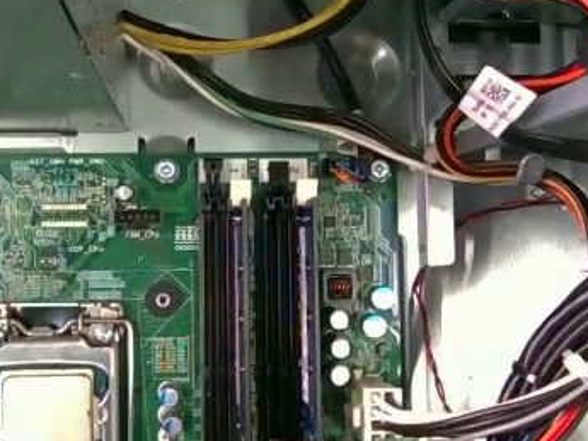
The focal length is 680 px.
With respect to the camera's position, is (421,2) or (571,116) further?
(421,2)

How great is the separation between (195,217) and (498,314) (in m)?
0.118

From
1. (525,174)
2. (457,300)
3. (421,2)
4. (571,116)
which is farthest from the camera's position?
(457,300)

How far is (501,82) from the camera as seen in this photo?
6.31 inches

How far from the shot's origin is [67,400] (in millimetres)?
211

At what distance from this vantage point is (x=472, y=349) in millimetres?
255

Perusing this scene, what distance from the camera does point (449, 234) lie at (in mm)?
245

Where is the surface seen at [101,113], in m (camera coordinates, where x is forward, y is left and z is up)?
(0.200, 0.058, 0.033)

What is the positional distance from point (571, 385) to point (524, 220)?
8.9 centimetres

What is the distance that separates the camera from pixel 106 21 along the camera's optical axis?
0.173 m

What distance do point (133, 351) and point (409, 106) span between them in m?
0.130

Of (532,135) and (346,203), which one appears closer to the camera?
(532,135)

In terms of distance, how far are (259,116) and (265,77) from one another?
2.4 cm

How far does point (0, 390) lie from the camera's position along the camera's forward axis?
0.685 feet

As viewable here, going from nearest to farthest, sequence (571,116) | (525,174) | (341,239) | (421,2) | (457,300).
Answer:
(571,116), (421,2), (525,174), (341,239), (457,300)

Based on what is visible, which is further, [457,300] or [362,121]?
[457,300]

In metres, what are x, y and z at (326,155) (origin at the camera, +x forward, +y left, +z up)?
(0.234, -0.011, 0.022)

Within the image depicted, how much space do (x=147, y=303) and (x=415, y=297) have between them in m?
0.094

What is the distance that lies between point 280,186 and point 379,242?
40mm

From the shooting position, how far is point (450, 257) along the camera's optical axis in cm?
24.5

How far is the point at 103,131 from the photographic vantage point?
230mm

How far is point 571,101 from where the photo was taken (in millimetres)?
154

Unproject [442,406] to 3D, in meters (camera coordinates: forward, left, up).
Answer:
(0.248, -0.052, -0.066)
